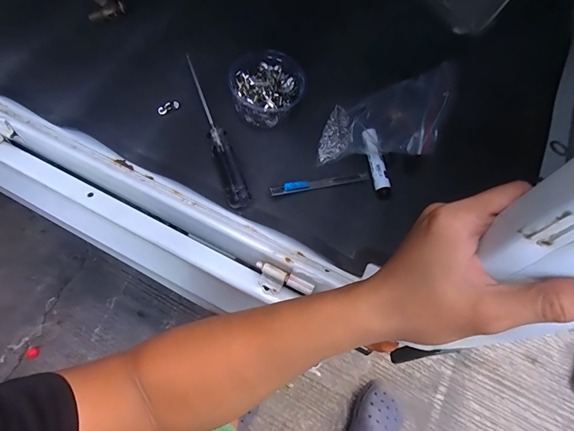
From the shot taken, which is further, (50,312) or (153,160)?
(50,312)

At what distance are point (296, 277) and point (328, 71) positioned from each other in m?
0.39

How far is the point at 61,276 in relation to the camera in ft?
3.42

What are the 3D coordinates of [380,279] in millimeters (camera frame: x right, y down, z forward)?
(66, 46, 255)

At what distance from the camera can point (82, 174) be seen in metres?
0.45

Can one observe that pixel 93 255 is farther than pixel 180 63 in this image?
Yes

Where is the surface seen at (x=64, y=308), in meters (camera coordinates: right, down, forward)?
(-0.714, 0.297, 1.046)

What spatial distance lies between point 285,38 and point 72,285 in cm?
100.8

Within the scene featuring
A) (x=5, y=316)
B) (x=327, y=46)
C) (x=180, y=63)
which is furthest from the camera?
(x=5, y=316)

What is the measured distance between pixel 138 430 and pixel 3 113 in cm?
43.4

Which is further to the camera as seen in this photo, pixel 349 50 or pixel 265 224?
pixel 349 50

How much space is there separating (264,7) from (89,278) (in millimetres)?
998

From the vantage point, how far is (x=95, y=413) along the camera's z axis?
0.815ft

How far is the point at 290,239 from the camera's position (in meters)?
0.39

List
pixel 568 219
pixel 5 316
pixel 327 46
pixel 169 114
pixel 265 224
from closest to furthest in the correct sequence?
1. pixel 568 219
2. pixel 265 224
3. pixel 169 114
4. pixel 327 46
5. pixel 5 316

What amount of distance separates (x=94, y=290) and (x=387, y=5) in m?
1.11

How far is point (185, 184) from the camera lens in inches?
15.99

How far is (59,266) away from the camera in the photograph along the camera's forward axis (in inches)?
41.03

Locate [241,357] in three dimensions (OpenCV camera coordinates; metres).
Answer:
(-0.037, 0.116, 0.278)

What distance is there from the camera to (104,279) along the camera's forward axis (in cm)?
110.3

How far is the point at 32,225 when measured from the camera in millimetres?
1075

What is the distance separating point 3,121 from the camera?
0.43 meters

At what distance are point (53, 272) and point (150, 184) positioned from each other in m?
0.88
